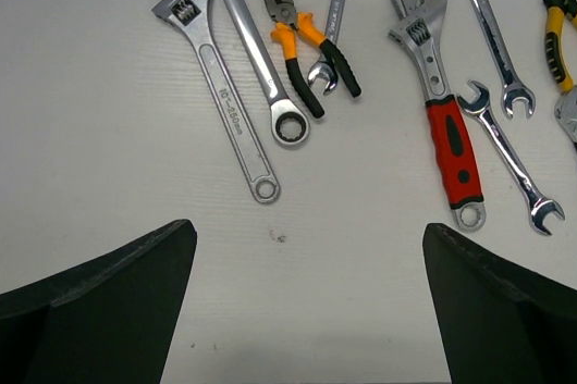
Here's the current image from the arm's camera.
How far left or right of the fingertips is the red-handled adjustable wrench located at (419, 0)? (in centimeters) Right by 9.7 cm.
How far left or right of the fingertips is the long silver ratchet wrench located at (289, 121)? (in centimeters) Left by 2.9 cm.
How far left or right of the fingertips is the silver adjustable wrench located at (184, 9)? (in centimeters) Left by 12.4 cm.
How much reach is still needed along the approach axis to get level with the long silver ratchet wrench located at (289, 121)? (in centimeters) Approx. 21.8 cm.
